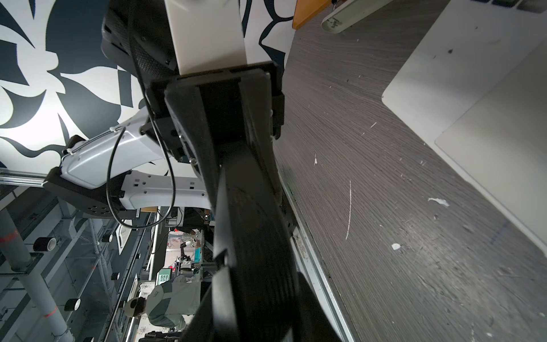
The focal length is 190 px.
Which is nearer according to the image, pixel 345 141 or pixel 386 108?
pixel 386 108

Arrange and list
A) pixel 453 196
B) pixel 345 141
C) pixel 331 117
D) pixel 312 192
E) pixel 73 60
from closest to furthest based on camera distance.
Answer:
pixel 453 196, pixel 345 141, pixel 331 117, pixel 312 192, pixel 73 60

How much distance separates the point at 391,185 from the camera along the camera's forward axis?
216 millimetres

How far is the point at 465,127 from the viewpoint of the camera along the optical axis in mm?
158

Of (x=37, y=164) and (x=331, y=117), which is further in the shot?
(x=37, y=164)

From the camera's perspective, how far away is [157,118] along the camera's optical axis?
14.2cm

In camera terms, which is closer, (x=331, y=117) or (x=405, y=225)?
(x=405, y=225)

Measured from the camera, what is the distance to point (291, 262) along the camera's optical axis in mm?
67

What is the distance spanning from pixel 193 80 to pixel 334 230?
26.8 cm

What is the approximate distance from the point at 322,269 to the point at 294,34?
56.1 cm

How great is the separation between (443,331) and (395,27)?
29.9 centimetres

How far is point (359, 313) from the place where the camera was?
0.768 ft

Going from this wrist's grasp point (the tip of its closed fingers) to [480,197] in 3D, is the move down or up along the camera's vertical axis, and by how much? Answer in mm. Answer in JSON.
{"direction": "up", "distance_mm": 33}

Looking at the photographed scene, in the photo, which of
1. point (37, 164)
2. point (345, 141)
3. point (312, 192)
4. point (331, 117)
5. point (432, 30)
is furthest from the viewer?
point (37, 164)

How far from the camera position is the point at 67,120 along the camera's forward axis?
57.6 centimetres

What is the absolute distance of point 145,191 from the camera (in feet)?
1.23

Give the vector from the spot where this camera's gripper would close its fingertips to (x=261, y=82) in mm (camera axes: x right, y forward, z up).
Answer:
(-2, 33, 107)

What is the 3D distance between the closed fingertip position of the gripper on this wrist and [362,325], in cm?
21.6

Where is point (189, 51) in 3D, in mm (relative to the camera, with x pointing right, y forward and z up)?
(-49, 128, 75)

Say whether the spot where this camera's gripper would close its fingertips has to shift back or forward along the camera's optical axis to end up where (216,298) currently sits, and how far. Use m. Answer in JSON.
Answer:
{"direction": "back", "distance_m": 0.033}

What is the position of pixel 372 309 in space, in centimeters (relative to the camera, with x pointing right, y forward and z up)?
(12.6, 22.0, -14.7)

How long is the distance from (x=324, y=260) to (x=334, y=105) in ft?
0.80

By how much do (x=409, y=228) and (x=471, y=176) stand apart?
0.07 m

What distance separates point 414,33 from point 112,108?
0.73 metres

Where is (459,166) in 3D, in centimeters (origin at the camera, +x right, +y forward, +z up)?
(16.3, 15.9, 0.5)

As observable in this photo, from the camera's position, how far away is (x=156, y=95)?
13.4 cm

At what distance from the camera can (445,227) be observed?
0.542ft
